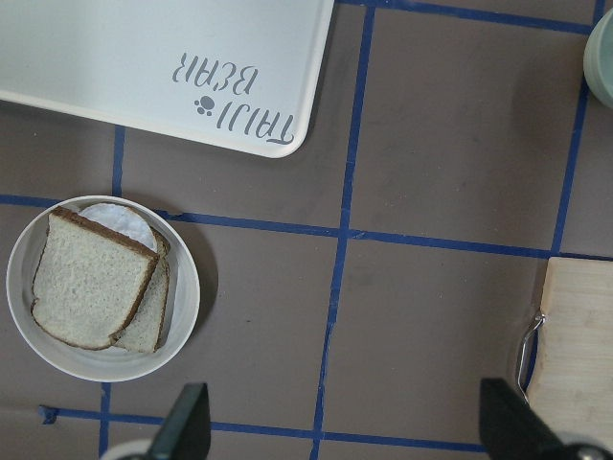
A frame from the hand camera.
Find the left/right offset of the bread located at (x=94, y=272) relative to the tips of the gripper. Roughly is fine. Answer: The horizontal offset in the image from the tool tip to the bread located at (x=94, y=272) is 22 centimetres to the left.
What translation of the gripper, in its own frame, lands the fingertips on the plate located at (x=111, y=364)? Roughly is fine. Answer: Measured from the fingertips in gripper coordinates, the plate located at (x=111, y=364) lies 23 centimetres to the left, 13 centimetres down and 32 centimetres forward.
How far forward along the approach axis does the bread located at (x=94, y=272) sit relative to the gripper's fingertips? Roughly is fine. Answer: The forward offset of the bread located at (x=94, y=272) from the gripper's fingertips along the approach axis is 28 centimetres.
